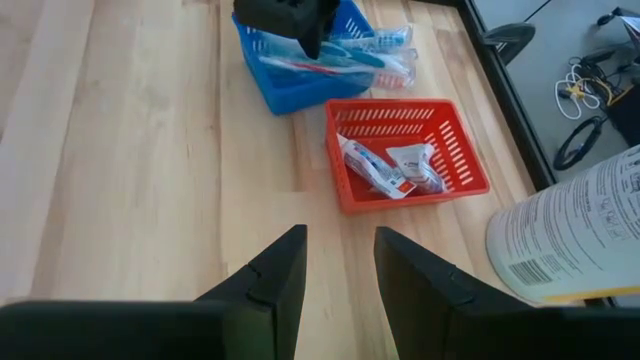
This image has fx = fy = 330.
Since the white toothpaste tube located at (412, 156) won't move, the blue basket located at (294, 91) must go to the right in the image to meet it.
To get the red basket located at (387, 124) to the position of the white toothpaste tube located at (412, 156), move it in camera terms 11mm to the right, 40mm down and 59mm back.
Vertical direction of the blue basket located at (294, 91) from the white toothpaste tube in the frame: up
